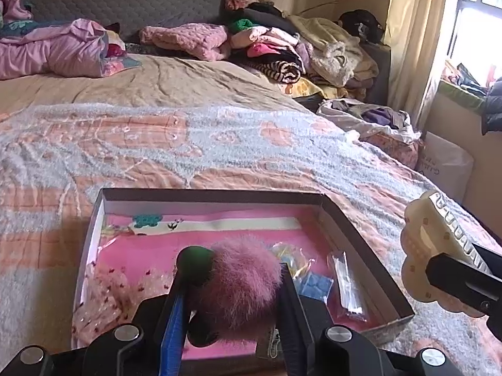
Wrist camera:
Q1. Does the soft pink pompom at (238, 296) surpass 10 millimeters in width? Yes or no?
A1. yes

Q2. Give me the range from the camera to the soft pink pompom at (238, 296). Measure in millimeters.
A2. I'd say 94 millimeters.

